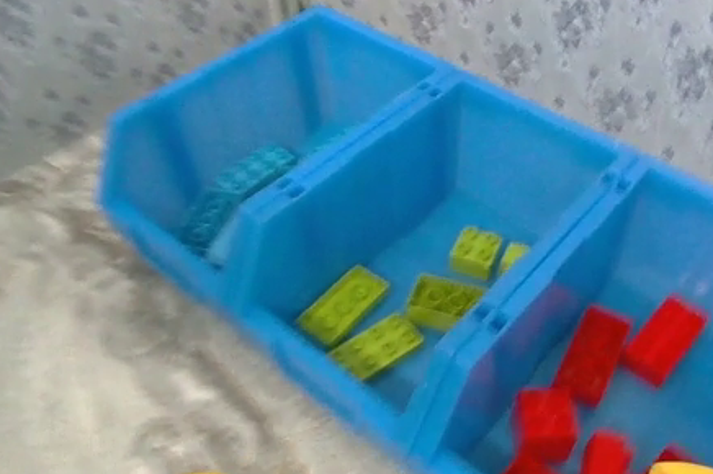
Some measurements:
### How far does the red lego @ column 676, row 326 lie from the point of view of this shot? Report lengths in inches. Roughly is fine. Return JSON.
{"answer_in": 17}

### check: width of the red lego @ column 676, row 326 < 2.8 in? Return JSON.
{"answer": true}

### Judging from the image, how far is the lime brick @ column 349, row 301 from the red lego @ column 676, row 326? Report lengths in inches. Roughly is fine. Return JSON.
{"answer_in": 9}

